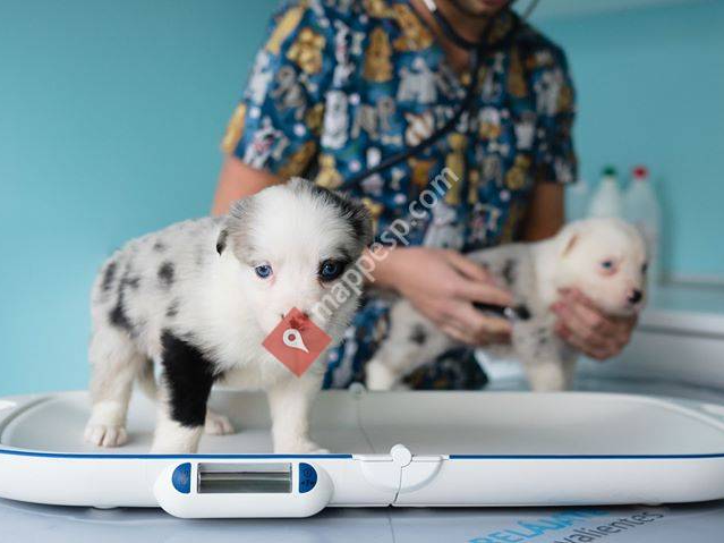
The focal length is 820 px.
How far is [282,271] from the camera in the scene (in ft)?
2.29

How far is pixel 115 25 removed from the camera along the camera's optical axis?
77.3 inches

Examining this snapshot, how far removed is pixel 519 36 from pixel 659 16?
139 cm

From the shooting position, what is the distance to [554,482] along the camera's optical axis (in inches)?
29.7

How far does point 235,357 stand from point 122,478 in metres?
0.15

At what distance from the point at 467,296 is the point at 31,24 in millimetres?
1057

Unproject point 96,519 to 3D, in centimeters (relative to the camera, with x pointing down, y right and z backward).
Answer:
(23, -24, -75)

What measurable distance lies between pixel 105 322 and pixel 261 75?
1.69 feet

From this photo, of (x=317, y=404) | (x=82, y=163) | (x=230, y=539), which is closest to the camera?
(x=230, y=539)

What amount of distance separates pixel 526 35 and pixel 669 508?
3.20 feet

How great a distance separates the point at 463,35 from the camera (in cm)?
140

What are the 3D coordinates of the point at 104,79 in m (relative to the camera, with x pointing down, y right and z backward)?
(-0.45, -0.61, -1.94)

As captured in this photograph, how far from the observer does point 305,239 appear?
70 cm

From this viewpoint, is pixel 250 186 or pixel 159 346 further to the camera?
pixel 250 186

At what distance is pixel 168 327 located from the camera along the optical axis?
2.60 ft

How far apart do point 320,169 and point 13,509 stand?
72cm

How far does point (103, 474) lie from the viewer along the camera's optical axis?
0.71 metres

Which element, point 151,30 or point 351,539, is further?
point 151,30

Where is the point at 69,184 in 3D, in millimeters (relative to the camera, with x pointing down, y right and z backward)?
(-190, -636, -1791)

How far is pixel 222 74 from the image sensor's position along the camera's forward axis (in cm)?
236

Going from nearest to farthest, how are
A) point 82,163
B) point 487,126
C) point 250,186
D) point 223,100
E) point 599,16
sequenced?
point 250,186
point 487,126
point 82,163
point 223,100
point 599,16

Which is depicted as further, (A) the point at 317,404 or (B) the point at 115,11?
(B) the point at 115,11

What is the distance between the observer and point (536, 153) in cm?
155
